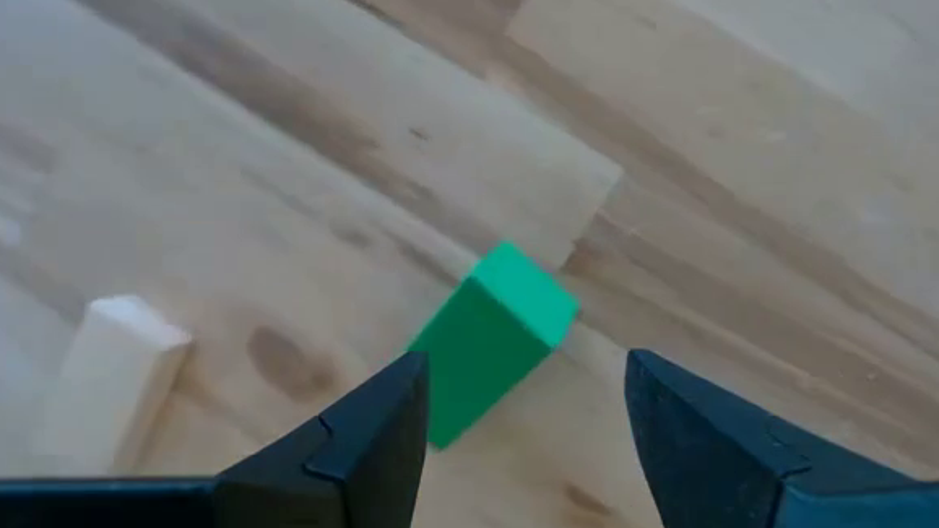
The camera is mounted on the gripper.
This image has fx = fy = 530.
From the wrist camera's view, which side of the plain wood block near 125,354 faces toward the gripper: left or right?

right

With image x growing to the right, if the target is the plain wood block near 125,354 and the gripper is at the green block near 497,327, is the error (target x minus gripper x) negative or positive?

negative

